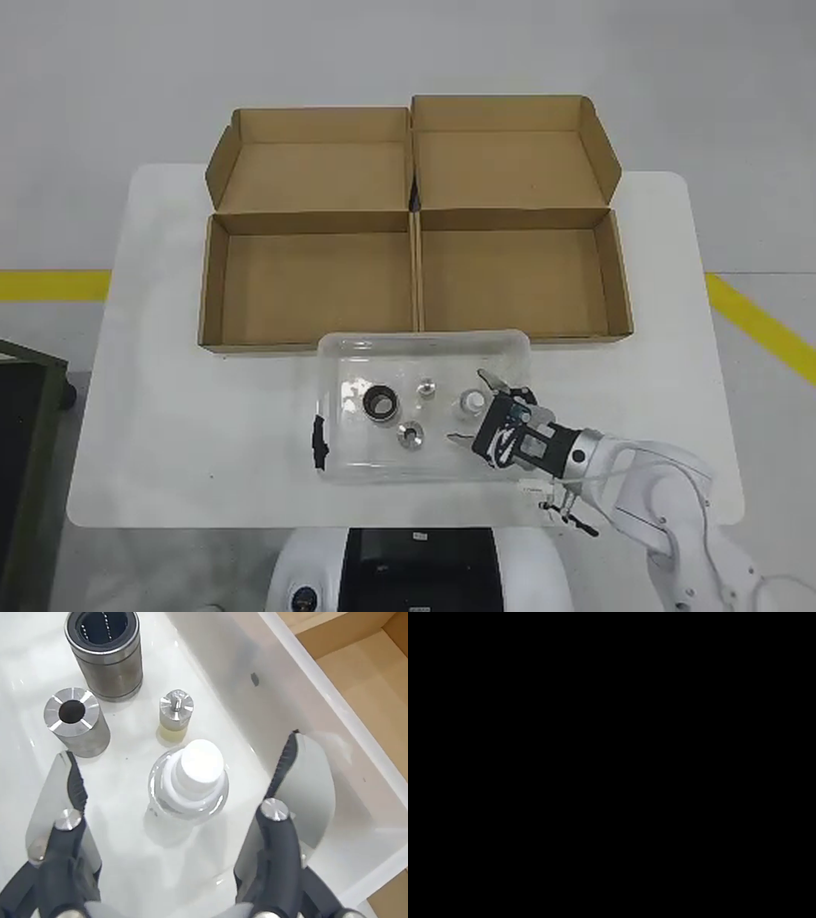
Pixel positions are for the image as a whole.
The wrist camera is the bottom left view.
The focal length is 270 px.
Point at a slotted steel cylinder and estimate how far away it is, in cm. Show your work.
Location: (76, 728)
Endpoints: (60, 740), (98, 704)
Span in the image = sqrt((98 - 60)**2 + (740 - 704)**2) = 52 px
Real span ~ 3.5 cm
Distance from the camera = focal length * real span / span in the image = 270 * 3.5 / 52 = 18.2 cm
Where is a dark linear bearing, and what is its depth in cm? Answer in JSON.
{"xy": [103, 647], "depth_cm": 17.8}
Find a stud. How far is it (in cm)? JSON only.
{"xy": [174, 715], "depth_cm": 19.3}
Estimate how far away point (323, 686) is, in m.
0.15
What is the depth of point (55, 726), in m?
0.18
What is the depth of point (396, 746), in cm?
24.3
